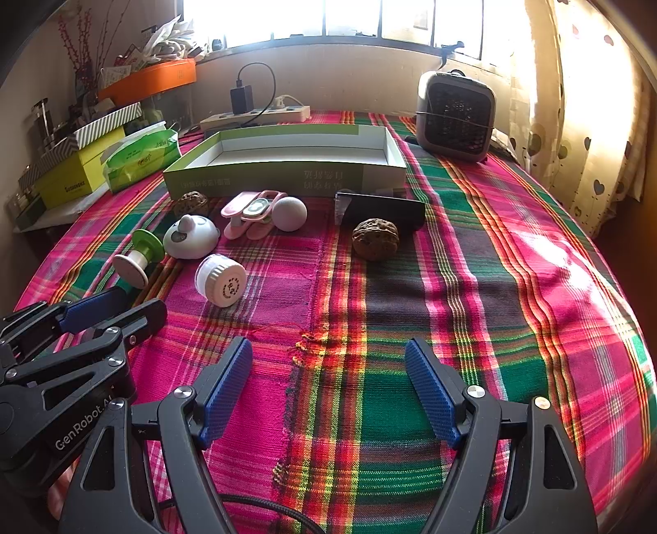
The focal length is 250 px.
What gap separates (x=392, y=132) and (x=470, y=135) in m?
0.170

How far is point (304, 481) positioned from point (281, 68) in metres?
0.758

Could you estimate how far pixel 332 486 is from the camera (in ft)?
0.252

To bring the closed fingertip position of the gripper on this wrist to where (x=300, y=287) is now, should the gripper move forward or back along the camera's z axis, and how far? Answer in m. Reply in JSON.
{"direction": "forward", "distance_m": 0.021}

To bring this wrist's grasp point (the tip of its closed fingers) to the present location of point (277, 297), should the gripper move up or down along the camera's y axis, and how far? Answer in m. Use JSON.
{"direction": "up", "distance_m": 0.024}

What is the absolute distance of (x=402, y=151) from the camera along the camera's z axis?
322mm

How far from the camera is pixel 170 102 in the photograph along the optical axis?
0.448 m

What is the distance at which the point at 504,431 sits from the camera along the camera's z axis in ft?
0.181

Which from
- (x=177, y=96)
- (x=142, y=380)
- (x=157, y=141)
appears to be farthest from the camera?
(x=177, y=96)

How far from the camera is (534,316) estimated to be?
130mm

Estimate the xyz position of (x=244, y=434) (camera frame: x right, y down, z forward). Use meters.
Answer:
(-0.037, 0.071, 0.092)

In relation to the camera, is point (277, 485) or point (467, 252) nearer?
point (277, 485)

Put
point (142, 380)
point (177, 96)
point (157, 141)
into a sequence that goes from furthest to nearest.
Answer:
point (177, 96)
point (157, 141)
point (142, 380)

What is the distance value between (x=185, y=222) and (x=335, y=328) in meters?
0.128

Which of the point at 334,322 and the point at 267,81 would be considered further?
the point at 267,81

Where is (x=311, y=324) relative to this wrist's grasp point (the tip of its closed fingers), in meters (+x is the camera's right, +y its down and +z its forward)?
(-0.010, -0.011, 0.005)

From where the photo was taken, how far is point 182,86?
44.3cm

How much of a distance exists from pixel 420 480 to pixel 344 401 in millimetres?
53

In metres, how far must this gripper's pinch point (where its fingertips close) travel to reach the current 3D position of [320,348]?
0.007

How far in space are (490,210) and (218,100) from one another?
0.716 m

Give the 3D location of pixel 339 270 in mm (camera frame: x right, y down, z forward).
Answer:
(8, -3, 161)

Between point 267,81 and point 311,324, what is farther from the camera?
point 267,81

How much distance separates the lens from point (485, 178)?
0.281m

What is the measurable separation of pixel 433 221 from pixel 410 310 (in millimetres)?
100

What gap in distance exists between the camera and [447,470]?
0.077 meters

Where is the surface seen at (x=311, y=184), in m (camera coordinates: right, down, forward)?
(-0.013, -0.081, 0.214)

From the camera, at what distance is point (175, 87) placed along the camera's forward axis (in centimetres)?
41.2
